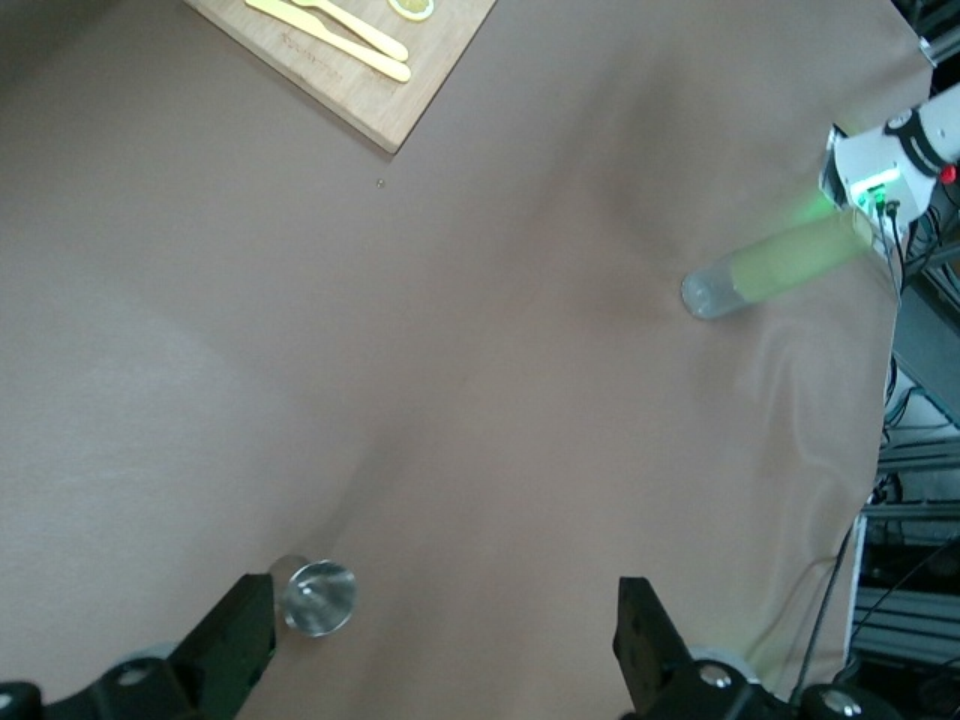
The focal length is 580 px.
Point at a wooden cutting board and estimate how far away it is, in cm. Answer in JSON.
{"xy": [435, 75], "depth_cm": 66.1}
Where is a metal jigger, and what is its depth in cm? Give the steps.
Location: (315, 594)
Edges: (288, 582), (351, 614)
Apparent size = sqrt((351 - 288)^2 + (614 - 582)^2) = 71 px
True size: about 4.8 cm
Depth = focal length * true size / apparent size = 580 * 4.8 / 71 = 39.2 cm
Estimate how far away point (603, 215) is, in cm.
76.0
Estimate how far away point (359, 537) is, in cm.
52.2
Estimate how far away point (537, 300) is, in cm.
67.8
